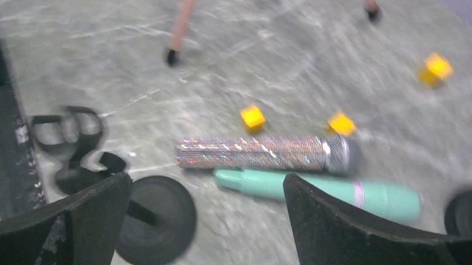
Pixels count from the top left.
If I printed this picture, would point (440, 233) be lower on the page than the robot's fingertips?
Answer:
yes
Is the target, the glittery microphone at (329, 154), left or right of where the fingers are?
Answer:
right
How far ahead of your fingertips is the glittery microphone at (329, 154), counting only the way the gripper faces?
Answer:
0.118 metres
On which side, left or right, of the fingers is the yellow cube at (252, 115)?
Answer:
right
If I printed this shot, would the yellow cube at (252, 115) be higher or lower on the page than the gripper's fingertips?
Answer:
higher
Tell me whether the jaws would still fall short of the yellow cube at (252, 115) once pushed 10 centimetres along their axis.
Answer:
yes
